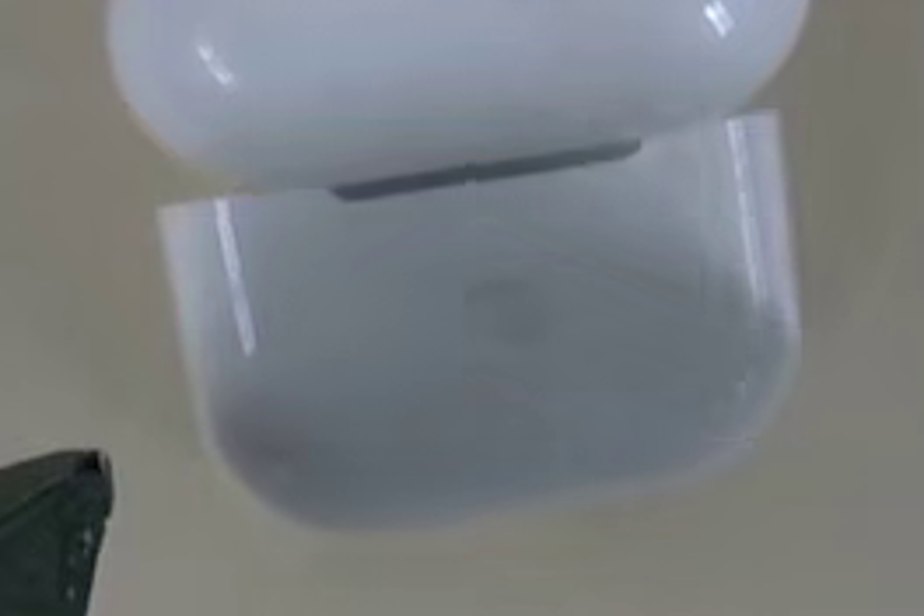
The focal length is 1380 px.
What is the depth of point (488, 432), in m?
0.11
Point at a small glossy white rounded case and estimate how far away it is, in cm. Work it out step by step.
Position in the image: (495, 288)
Edges: (164, 227), (779, 152)
Apparent span = √((779 - 164)² + (227 - 152)²) = 620 px
Actual span ≈ 4.9 cm
Depth = focal length · actual span / apparent span = 1380 · 4.9 / 620 = 10.9 cm
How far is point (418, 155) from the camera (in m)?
0.10
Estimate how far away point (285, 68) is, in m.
0.09
